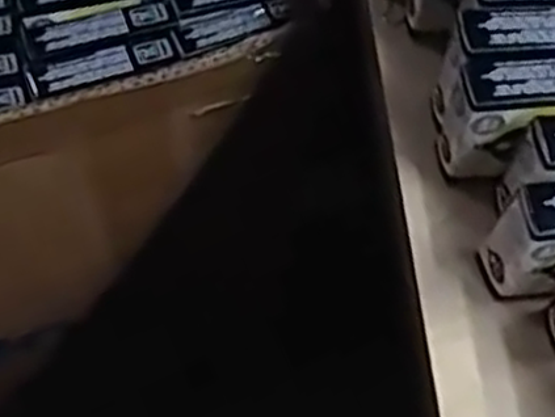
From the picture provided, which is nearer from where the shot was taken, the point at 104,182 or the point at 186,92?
the point at 186,92

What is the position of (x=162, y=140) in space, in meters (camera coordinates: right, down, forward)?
(-0.059, -0.035, 0.482)

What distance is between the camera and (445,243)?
1.134 feet

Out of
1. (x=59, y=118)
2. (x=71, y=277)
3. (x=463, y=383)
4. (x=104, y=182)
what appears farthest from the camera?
(x=71, y=277)

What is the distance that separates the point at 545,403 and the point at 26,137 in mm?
258

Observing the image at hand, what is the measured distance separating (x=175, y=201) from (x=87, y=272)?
0.272ft

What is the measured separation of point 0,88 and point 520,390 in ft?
0.882

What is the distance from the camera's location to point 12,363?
0.697 meters

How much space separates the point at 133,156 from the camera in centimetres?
48.6

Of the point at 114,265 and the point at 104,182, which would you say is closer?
the point at 104,182

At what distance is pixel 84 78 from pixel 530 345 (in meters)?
0.237

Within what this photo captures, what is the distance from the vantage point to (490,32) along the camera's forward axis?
32.0 centimetres

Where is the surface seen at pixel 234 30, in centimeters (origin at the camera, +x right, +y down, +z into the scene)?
(-2.1, -8.7, 45.2)

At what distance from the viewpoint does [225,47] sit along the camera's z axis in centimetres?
44.3

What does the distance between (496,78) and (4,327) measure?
0.425m

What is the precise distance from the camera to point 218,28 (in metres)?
0.453

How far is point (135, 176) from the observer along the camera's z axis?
0.505 metres

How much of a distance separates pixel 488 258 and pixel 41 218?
27.2cm

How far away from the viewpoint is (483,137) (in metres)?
0.325

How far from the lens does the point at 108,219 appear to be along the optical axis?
53.6cm

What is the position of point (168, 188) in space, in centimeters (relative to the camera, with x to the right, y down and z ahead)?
(-6.1, -1.2, 52.9)

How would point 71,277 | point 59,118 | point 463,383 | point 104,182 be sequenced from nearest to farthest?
point 463,383 < point 59,118 < point 104,182 < point 71,277

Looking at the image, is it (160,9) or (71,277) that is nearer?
(160,9)
